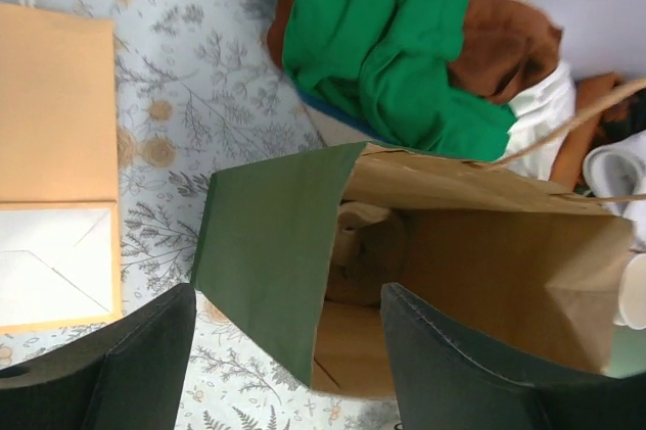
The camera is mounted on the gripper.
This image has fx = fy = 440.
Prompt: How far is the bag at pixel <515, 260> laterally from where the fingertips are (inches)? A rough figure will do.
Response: 7 inches to the right.

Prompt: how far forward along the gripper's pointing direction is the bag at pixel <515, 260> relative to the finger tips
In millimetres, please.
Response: ~119 millimetres.

